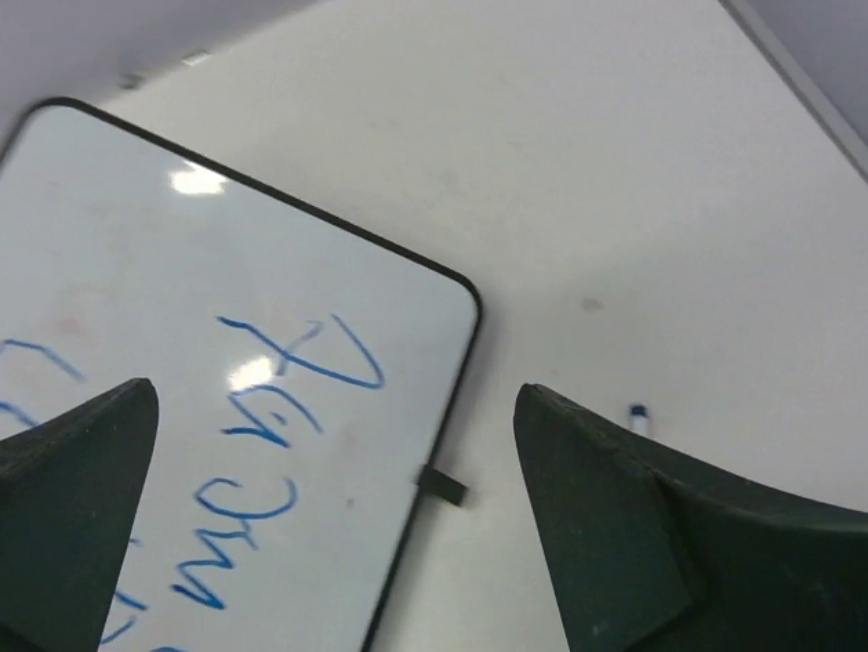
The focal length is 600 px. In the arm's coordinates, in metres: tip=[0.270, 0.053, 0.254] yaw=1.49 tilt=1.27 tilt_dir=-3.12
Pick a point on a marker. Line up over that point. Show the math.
Marker: pixel (636, 410)
Spot straight below the gripper: (460, 491)
Error right in the image: about 0.107 m
Error up in the image: about 0.047 m
Image right, in the arm's axes = (cos(yaw), sin(yaw)) = (cos(1.49), sin(1.49)) = (0.081, 0.997)
Image up, in the arm's axes = (-sin(yaw), cos(yaw)) = (-0.997, 0.081)
Move = error right * image right + error up * image up = 0.107 * (0.081, 0.997) + 0.047 * (-0.997, 0.081) = (-0.038, 0.110) m
Target = tip + move = (0.270, 0.053) + (-0.038, 0.110) = (0.232, 0.163) m
Length of the move = sqrt((-0.038)^2 + 0.110^2) = 0.116 m
Lined up already (within 0.02 m)? 0.116 >= 0.02, so no
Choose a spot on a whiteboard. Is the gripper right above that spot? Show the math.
Whiteboard: pixel (133, 265)
Spot straight below the gripper: (460, 491)
Error right in the image: about -0.160 m
Error up in the image: about 0.115 m
Image right, in the arm's axes = (cos(yaw), sin(yaw)) = (cos(1.49), sin(1.49)) = (0.081, 0.997)
Image up, in the arm's axes = (-sin(yaw), cos(yaw)) = (-0.997, 0.081)
Move = error right * image right + error up * image up = -0.160 * (0.081, 0.997) + 0.115 * (-0.997, 0.081) = (-0.128, -0.150) m
Target = tip + move = (0.270, 0.053) + (-0.128, -0.150) = (0.142, -0.097) m
Length of the move = sqrt((-0.128)^2 + (-0.150)^2) = 0.197 m
Lined up (within 0.02 m)? 0.197 >= 0.02, so no
